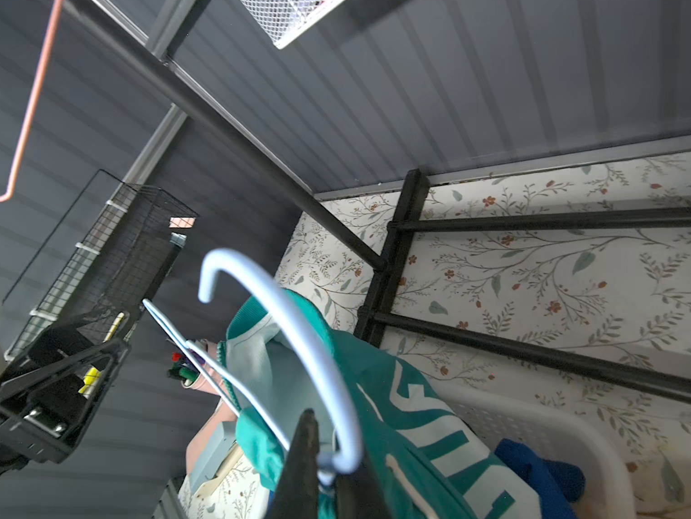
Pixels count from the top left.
> How far does the camera sit from pixel (533, 91)?
(A) 0.713 m
(B) 0.408 m
(C) 2.176 m
(D) 1.246 m
B
> So is pixel (244, 505) further from the camera than 0.94 m, would you say?
(A) Yes
(B) No
B
> Does pixel (477, 74) or pixel (689, 507) sit farther from the camera?
(A) pixel (477, 74)
(B) pixel (689, 507)
A
